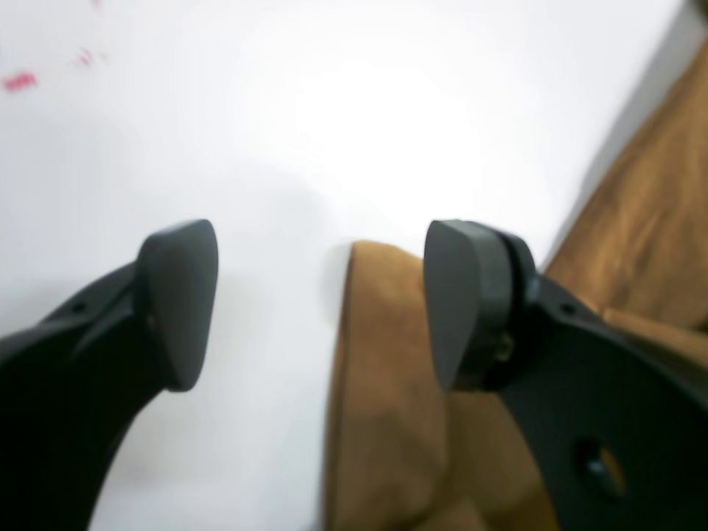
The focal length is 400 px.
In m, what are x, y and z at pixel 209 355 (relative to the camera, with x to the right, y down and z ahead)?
(-0.073, 0.045, 0.197)

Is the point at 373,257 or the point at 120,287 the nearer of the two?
the point at 120,287

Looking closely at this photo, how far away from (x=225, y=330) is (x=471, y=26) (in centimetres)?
17.8

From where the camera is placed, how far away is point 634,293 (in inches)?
6.77

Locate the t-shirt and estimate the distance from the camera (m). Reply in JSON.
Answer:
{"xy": [379, 384], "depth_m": 0.185}

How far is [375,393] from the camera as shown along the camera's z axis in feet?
0.61

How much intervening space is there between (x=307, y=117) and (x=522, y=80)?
0.309 feet

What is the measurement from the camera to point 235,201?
0.19 meters

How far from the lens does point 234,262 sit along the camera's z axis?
19.5cm

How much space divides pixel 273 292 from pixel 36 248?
0.14 meters

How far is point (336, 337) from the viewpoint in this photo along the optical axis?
188 mm

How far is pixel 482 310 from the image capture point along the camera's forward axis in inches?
3.07

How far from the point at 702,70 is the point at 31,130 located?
321 millimetres

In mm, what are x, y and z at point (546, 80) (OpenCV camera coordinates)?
(80, -77, 172)

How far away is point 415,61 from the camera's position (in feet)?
0.59

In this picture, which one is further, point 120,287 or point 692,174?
point 692,174

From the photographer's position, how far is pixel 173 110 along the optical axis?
0.20m
